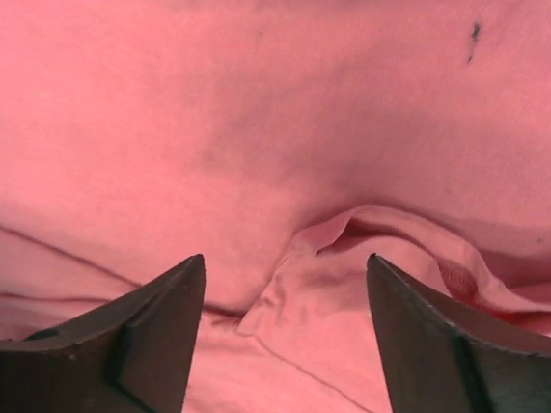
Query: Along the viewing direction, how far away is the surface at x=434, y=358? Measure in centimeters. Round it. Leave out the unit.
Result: 8
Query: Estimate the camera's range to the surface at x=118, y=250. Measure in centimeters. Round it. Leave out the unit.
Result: 23
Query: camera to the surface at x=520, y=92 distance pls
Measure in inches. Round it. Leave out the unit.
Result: 6
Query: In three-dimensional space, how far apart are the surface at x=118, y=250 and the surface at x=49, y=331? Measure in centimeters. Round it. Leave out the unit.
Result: 16
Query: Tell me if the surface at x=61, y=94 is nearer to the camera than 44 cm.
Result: Yes.
